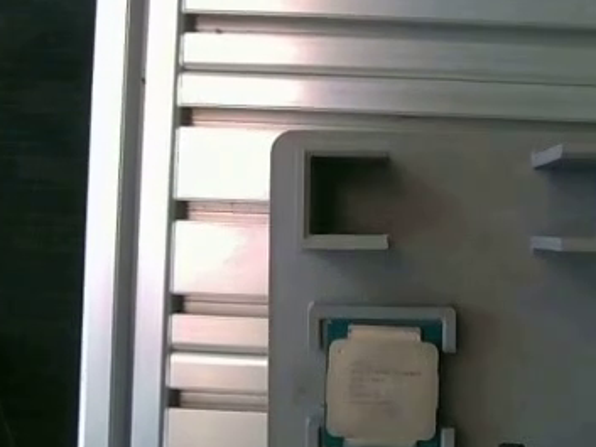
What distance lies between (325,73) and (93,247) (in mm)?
123

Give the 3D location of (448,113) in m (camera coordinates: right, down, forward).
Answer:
(0.064, -0.046, 0.278)

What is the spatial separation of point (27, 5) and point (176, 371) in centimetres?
109.0

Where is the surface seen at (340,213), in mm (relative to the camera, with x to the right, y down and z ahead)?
(18, -4, 275)

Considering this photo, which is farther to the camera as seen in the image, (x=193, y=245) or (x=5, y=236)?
(x=5, y=236)

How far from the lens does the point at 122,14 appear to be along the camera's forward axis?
29.0 centimetres

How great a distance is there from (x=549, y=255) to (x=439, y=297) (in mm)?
48

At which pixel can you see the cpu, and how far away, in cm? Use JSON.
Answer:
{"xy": [382, 387], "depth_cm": 25.9}

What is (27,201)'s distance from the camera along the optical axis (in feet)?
3.897

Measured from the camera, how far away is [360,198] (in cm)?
27.5

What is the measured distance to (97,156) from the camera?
292mm

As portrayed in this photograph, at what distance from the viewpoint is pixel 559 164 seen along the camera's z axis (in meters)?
0.251

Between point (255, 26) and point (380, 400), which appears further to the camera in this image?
point (255, 26)

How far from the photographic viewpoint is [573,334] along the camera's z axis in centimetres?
26.7

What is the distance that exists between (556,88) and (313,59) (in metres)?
0.104

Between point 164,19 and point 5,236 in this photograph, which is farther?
point 5,236

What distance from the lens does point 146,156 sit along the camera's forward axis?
29.1cm

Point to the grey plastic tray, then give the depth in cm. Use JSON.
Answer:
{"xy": [507, 306], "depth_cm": 26.9}

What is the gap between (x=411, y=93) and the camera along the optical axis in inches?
11.02
